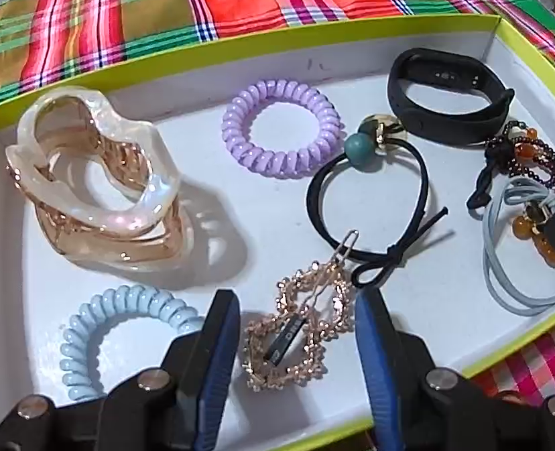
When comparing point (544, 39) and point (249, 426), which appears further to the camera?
point (544, 39)

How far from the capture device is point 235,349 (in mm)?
110

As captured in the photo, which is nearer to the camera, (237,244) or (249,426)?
(249,426)

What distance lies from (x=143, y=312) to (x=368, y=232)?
3.44 inches

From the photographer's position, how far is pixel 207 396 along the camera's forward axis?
3.15 inches

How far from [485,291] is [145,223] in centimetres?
12.4

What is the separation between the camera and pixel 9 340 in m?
0.124

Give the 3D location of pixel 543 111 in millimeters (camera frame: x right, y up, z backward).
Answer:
(146, 60, -185)

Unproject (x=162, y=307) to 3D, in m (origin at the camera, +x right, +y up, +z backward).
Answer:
(-0.038, -0.028, -0.132)

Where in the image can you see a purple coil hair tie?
[281, 130]

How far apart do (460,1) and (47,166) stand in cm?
29.3

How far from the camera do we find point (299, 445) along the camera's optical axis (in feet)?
0.296

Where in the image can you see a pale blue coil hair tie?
(114, 324)

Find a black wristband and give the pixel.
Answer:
[449,100]

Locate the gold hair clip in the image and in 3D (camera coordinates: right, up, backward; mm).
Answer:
(301, 324), at (8, -33, -133)

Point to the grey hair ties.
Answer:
(523,271)

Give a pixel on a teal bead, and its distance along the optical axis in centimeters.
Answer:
(361, 151), 16.2 centimeters

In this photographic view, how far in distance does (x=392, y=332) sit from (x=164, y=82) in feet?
0.453

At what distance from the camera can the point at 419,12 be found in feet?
0.797

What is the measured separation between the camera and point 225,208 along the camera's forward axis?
15.7 centimetres

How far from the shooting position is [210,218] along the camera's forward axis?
15.5cm

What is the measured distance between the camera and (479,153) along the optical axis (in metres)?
0.177

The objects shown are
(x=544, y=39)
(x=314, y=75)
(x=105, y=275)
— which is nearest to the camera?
(x=105, y=275)
